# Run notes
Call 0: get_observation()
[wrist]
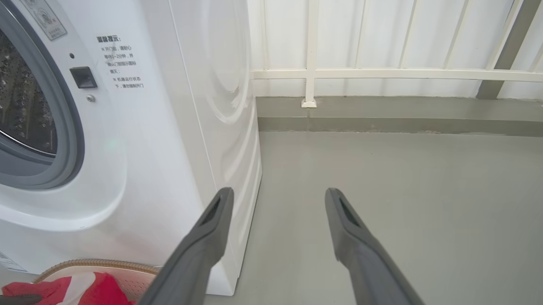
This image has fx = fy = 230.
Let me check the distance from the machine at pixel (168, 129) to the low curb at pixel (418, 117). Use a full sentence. The real-world distance between the machine at pixel (168, 129) and the low curb at pixel (418, 117) is approximately 114.4cm.
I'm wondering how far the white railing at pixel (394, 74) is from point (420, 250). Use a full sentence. Point (420, 250) and the white railing at pixel (394, 74) are 85.9cm apart.
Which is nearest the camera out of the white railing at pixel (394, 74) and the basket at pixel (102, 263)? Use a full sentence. Weighing the white railing at pixel (394, 74) against the basket at pixel (102, 263) for camera distance, the nearer is the basket.
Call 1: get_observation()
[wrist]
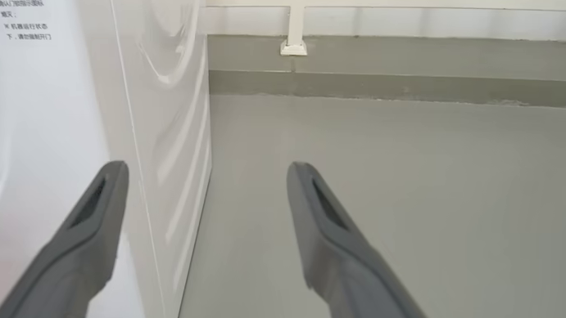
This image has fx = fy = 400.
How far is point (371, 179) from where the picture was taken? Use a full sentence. In this image, the depth of point (371, 179) is roughly 91.5cm.
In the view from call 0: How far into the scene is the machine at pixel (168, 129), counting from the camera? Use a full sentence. From the lens, the machine at pixel (168, 129) is about 26.0cm away.
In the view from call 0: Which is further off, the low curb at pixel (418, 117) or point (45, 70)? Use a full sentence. Between the low curb at pixel (418, 117) and point (45, 70), the more distant from the lens is the low curb at pixel (418, 117).
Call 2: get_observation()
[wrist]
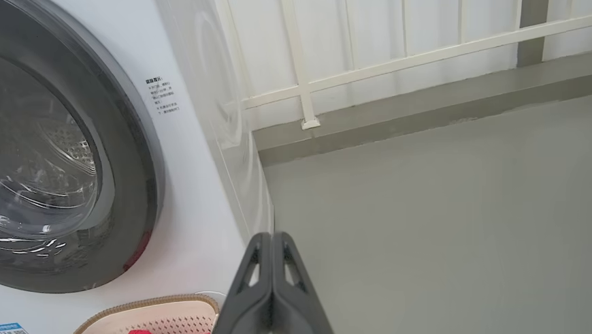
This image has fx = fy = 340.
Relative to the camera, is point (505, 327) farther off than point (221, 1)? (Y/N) N
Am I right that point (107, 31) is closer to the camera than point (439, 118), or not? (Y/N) Y
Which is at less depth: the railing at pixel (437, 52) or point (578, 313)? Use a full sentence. When the railing at pixel (437, 52) and point (578, 313) are compared by distance to the camera, the closer is point (578, 313).
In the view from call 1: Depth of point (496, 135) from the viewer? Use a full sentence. From where the picture was taken, point (496, 135) is about 108.6cm away.
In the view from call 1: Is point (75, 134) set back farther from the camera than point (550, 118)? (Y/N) N
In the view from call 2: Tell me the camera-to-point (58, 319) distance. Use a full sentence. Relative to the camera, point (58, 319) sits at a depth of 62.0cm.
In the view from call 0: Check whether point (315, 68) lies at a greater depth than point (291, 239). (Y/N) Y
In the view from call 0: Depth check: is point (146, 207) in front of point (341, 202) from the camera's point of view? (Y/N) N
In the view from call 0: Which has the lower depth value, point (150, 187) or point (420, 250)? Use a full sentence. Of point (150, 187) and point (420, 250), nearest the camera position is point (150, 187).
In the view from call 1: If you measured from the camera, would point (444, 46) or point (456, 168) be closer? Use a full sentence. Of point (444, 46) and point (456, 168), the shallower in depth is point (456, 168).
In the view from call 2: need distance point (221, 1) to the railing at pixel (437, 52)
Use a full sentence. Between point (221, 1) and the railing at pixel (437, 52), the distance is 86.6cm.
